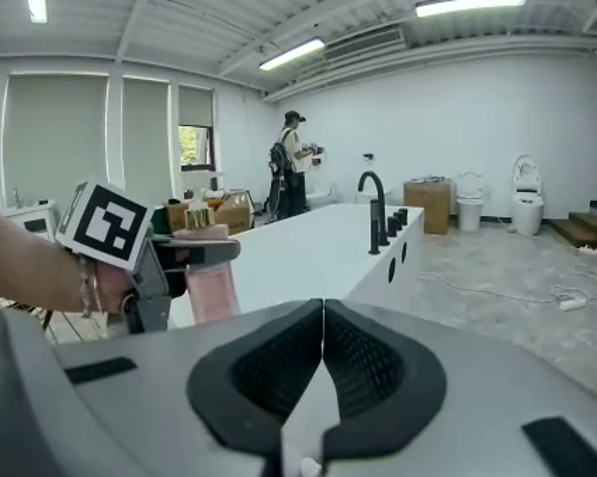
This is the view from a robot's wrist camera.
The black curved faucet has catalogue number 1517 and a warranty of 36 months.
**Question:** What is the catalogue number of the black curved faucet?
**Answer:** The black curved faucet's catalogue number is 1517.

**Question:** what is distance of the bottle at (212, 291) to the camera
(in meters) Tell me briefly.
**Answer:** Around 0.26 meters.

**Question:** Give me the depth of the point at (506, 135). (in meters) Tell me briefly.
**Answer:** Around 1.81 meters.

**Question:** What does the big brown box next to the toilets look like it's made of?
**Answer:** Cardboard

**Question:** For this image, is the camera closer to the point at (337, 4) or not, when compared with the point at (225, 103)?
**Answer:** Yes

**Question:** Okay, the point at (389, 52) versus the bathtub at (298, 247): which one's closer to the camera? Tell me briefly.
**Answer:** I'd say the bathtub at (298, 247).

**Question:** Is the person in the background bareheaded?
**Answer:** No, they're wearing a cap.

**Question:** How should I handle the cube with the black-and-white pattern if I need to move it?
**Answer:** Hold it by the edges and avoid smudging or covering the pattern.

